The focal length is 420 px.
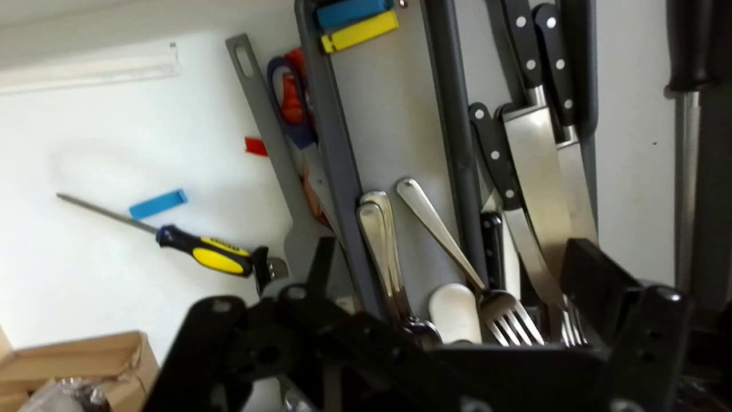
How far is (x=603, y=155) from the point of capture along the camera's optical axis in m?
0.387

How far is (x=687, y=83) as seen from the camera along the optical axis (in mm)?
352

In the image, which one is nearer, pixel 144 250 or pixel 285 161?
pixel 285 161

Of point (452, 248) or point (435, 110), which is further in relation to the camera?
point (452, 248)

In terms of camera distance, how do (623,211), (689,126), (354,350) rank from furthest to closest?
(623,211) → (689,126) → (354,350)

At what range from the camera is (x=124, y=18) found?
1.153ft

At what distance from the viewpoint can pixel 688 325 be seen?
0.325ft

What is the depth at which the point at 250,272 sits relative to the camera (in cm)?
40.4

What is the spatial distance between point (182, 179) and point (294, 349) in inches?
13.06

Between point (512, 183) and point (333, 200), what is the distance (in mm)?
162

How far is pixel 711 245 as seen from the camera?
1.299 ft

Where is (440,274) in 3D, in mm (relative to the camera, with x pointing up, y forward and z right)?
(-68, 425, 72)

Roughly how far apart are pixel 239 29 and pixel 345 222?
0.187 meters

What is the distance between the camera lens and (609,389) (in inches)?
2.88

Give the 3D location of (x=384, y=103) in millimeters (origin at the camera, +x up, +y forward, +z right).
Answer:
(92, 368, 13)

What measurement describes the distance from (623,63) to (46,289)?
599 mm

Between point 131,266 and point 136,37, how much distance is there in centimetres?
22.4

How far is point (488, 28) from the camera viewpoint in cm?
35.0

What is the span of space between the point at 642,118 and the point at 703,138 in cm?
5.2

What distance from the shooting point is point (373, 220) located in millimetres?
387

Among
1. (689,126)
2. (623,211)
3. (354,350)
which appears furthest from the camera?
(623,211)

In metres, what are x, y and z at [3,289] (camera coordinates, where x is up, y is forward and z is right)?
(-0.086, 0.439, -0.382)

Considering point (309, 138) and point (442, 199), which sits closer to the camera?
point (309, 138)
